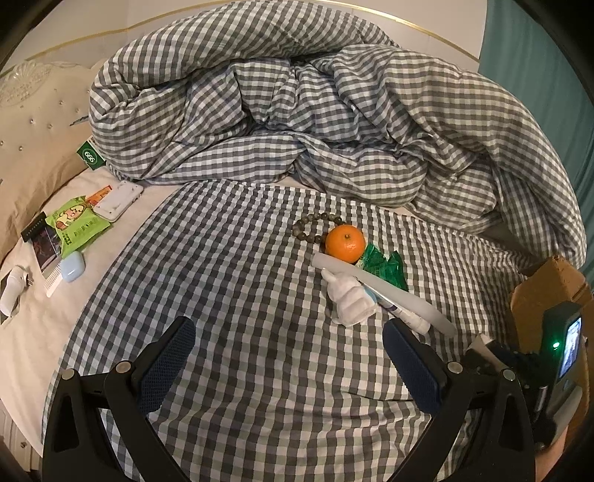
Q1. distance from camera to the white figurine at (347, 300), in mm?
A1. 234 mm.

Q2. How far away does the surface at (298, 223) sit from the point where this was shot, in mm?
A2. 351 mm.

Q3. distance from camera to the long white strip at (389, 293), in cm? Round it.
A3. 26 cm.

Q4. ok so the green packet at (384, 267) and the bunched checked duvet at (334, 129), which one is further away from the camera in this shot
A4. The bunched checked duvet.

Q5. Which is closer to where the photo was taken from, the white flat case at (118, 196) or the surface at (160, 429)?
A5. The surface at (160, 429).

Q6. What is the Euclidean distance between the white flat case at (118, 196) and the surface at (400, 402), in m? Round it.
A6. 0.55 m.

